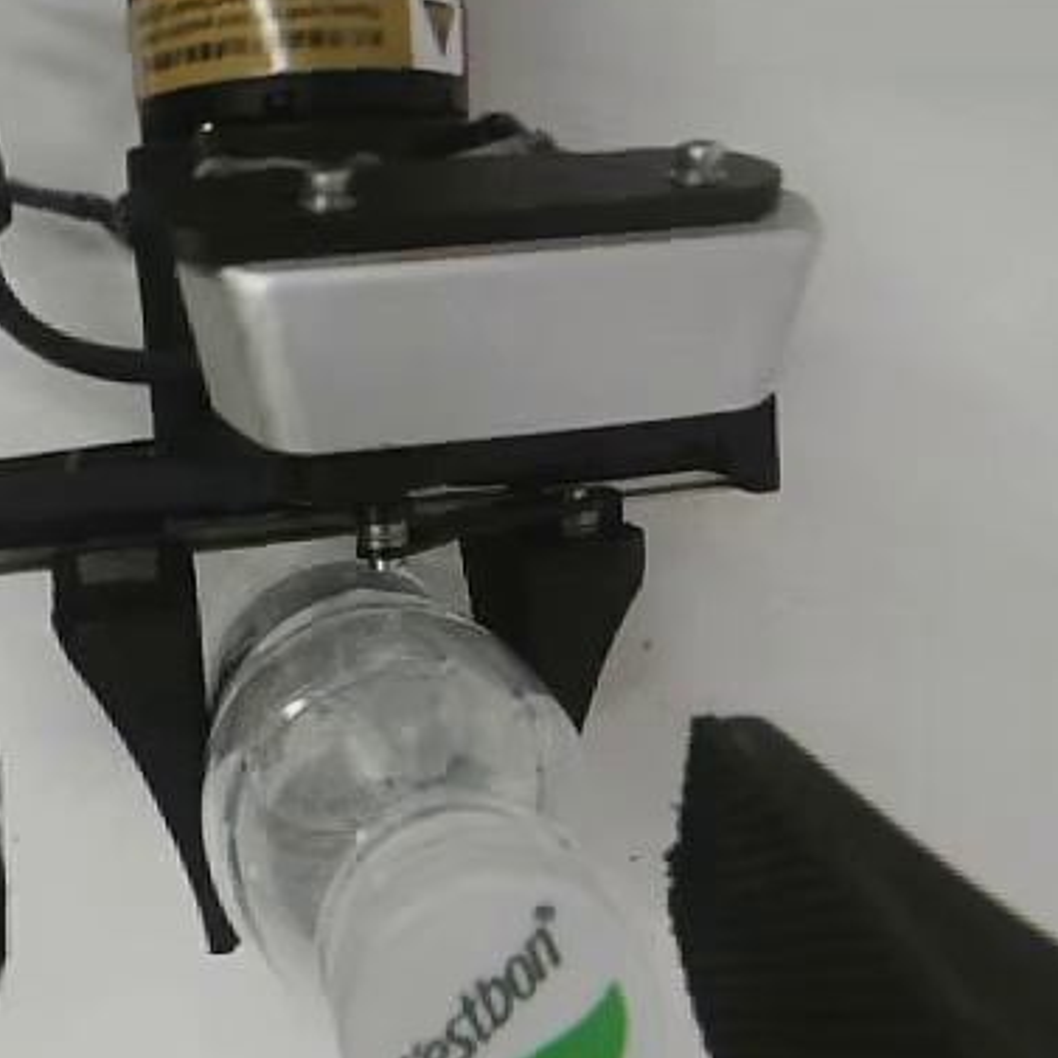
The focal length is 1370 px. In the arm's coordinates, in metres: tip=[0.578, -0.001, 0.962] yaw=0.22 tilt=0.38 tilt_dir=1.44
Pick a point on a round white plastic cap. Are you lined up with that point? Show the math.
Round white plastic cap: pixel (486, 1020)
Where the gripper would land: (265, 679)
Offset right in the picture ≈ 0.013 m
Offset up in the picture ≈ -0.019 m
Picture right, in the arm's axes = (cos(yaw), sin(yaw)) = (cos(0.22), sin(0.22)) = (0.976, 0.218)
Picture up, in the arm's axes = (-sin(yaw), cos(yaw)) = (-0.218, 0.976)
Move = offset right * picture right + offset up * picture up = 0.013 * (0.976, 0.218) + (-0.019) * (-0.218, 0.976) = (0.017, -0.016) m
Goal = tip + move = (0.578, -0.001) + (0.017, -0.016) = (0.595, -0.017) m
Distance to move = sqrt(0.017^2 + (-0.016)^2) = 0.023 m
Lined up (within 0.02 m)? 0.023 >= 0.02, so no
